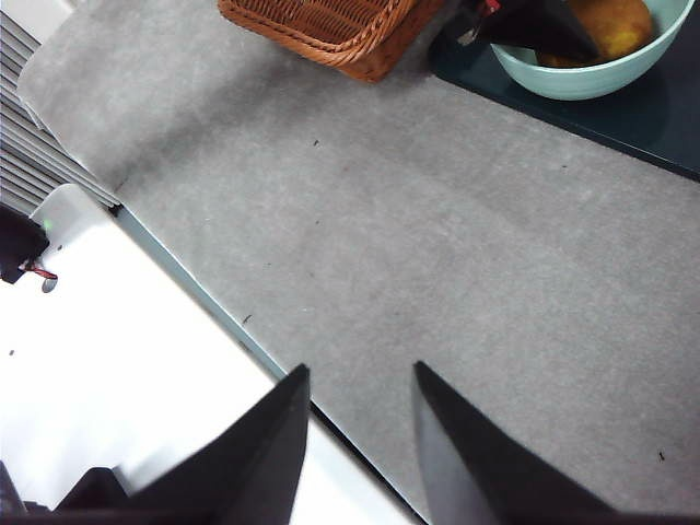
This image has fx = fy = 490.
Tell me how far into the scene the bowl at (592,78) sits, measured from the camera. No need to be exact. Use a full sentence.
The z-distance from the camera to the bowl at (592,78) is 0.29 m.
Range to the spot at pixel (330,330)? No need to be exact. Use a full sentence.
The spot at pixel (330,330) is at a depth of 0.34 m.
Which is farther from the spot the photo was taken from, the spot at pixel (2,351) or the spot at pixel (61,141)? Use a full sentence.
Between the spot at pixel (2,351) and the spot at pixel (61,141), the one lying at greater depth is the spot at pixel (61,141).
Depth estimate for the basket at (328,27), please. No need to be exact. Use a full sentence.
The z-distance from the camera to the basket at (328,27) is 0.45 m.
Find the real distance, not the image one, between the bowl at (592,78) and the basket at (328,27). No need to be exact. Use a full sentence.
The actual distance between the bowl at (592,78) and the basket at (328,27) is close to 0.25 m.
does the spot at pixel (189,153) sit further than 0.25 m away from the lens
yes
